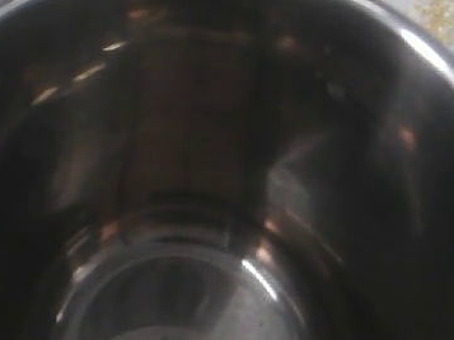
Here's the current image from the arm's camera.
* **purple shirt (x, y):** No purple shirt visible.
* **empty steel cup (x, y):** x=197, y=188
